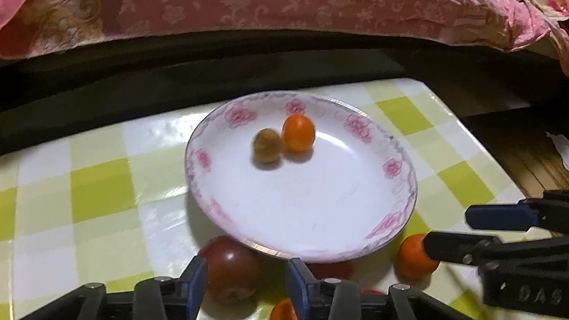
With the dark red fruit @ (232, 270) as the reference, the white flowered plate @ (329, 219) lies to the right in the picture.
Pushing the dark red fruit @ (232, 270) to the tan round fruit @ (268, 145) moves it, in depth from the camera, farther
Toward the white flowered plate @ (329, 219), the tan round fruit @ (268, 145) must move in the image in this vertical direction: down.
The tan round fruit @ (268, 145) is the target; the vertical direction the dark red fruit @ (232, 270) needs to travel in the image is up.
